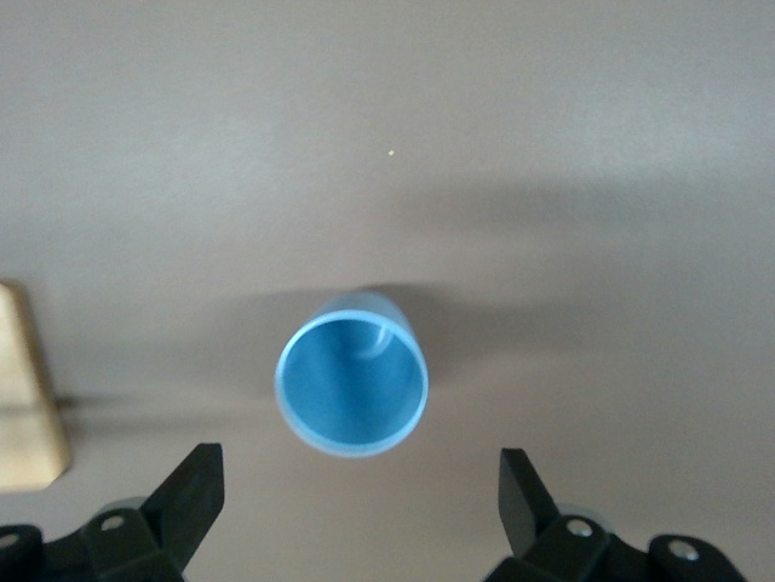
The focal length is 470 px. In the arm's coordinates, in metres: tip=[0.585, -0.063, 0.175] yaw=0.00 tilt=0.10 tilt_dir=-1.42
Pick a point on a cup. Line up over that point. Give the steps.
Cup: at (351, 375)
Where the gripper would land: (373, 334)
Gap right in the picture ≈ -0.015 m
Gap up in the picture ≈ -0.023 m
Picture right, in the arm's axes = (cos(yaw), sin(yaw)) = (cos(0.00), sin(0.00)) = (1.000, 0.000)
Picture up, in the arm's axes = (-sin(yaw), cos(yaw)) = (0.000, 1.000)
Move = gap right · picture right + gap up · picture up = -0.015 · (1.000, 0.000) + (-0.023) · (0.000, 1.000) = (-0.015, -0.023) m
New position = tip + move = (0.585, -0.063) + (-0.015, -0.023) = (0.570, -0.086) m
Length of the move = √((-0.015)² + (-0.023)²) = 0.027 m
Lined up before the move (within 0.02 m)? 0.027 ≥ 0.02, so no
